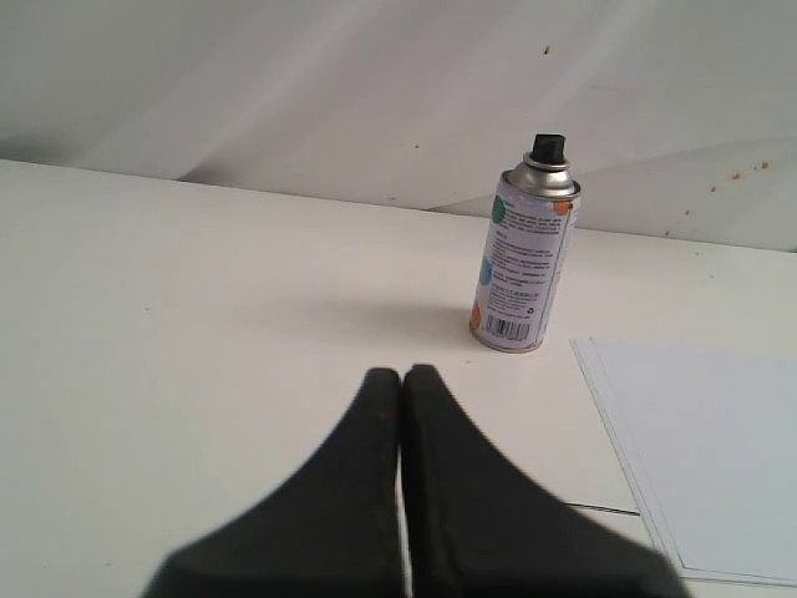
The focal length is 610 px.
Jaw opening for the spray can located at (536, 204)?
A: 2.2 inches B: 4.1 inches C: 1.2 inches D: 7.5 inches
A

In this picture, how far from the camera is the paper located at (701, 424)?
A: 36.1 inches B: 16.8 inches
B

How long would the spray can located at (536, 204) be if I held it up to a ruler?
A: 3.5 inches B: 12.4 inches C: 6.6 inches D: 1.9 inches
C

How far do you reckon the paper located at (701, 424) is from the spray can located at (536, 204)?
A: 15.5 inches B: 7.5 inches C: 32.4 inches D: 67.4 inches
B

